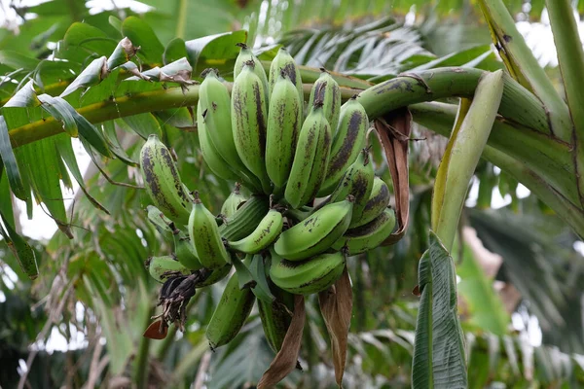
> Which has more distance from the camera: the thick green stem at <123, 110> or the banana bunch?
The thick green stem
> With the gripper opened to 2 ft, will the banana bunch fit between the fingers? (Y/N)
Y
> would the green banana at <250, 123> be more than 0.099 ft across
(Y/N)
Y
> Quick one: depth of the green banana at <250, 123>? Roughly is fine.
4 ft
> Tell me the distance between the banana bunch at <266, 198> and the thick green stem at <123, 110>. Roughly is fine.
1 ft
